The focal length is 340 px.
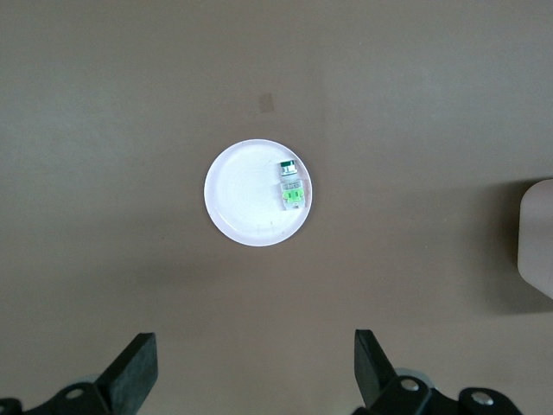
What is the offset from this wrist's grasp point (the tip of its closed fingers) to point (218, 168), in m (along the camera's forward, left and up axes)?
(0.411, 0.095, 0.136)

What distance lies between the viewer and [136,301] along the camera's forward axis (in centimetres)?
62.7

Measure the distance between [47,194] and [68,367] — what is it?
13.36 inches

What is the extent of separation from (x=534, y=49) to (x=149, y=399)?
3.095ft

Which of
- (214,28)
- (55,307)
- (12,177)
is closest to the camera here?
(214,28)

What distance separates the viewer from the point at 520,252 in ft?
1.956

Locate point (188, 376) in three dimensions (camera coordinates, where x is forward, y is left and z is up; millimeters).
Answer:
(655, 178, -325)

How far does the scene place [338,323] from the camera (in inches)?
25.04

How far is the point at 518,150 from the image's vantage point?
58.0 centimetres

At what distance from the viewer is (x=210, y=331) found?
638 millimetres

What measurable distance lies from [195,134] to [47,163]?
0.875 ft

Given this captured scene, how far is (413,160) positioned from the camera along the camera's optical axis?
1.912 feet

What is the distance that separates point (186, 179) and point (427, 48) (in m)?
0.463

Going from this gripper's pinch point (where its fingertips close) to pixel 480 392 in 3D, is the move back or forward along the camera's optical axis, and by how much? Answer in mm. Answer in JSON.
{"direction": "back", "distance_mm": 68}

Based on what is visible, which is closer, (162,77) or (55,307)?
(162,77)

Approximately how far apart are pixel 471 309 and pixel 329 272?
0.927ft

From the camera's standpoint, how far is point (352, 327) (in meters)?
0.637

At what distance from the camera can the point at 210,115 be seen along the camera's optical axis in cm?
56.9

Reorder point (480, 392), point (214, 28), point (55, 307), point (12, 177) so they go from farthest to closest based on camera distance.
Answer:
point (55, 307) → point (12, 177) → point (214, 28) → point (480, 392)

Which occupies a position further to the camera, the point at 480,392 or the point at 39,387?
the point at 39,387

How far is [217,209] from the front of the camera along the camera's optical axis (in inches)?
23.24

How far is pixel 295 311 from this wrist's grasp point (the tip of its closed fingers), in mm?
485

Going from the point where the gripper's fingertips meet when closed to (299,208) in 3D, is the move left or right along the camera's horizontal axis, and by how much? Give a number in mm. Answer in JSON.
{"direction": "right", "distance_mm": 46}

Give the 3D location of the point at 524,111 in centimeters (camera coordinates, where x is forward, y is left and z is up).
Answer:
(56.8, -42.1, 17.2)

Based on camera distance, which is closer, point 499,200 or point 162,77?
point 162,77

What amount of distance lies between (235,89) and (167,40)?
13.6 cm

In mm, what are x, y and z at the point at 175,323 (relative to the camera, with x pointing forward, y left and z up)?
(635, 197, -214)
